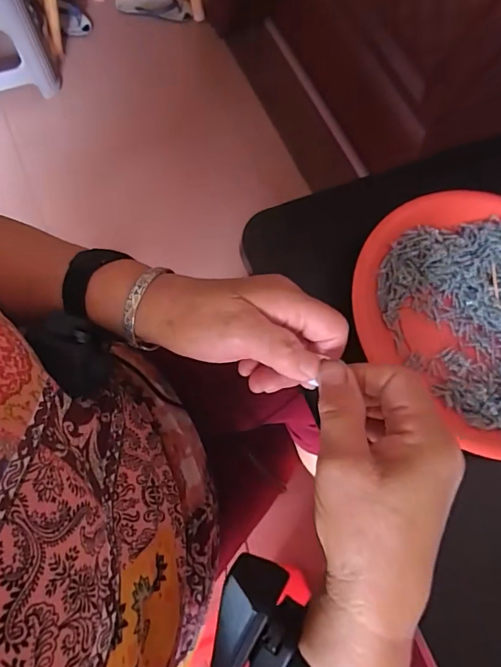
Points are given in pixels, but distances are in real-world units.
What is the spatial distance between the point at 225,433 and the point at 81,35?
138.4 cm

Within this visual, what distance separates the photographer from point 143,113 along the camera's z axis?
1.507m

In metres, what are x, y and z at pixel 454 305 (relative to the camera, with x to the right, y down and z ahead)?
(0.151, -0.025, 0.376)

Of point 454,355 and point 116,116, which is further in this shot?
point 116,116

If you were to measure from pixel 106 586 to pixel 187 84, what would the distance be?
1571 mm

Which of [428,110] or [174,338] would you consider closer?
[174,338]

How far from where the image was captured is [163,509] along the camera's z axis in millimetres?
303

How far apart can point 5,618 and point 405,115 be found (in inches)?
47.30

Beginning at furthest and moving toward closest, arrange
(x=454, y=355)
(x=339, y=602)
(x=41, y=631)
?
1. (x=454, y=355)
2. (x=339, y=602)
3. (x=41, y=631)

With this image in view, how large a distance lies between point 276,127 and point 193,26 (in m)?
0.412

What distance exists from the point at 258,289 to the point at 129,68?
4.811ft

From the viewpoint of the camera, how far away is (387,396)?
0.849 ft

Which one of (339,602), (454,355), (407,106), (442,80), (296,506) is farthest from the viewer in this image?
(407,106)

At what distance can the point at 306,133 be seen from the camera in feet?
4.935

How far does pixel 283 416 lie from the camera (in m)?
0.511

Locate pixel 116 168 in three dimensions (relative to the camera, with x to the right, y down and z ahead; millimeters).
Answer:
(-536, -652, 1647)

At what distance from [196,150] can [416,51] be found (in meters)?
0.822

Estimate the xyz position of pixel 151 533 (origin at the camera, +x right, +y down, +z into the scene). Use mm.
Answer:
(-63, 118, 274)

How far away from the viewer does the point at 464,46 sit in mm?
902

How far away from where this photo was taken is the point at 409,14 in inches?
37.23

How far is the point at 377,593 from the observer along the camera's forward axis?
0.739 ft

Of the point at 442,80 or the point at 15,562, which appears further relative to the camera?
the point at 442,80

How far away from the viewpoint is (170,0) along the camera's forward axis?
1.319 meters
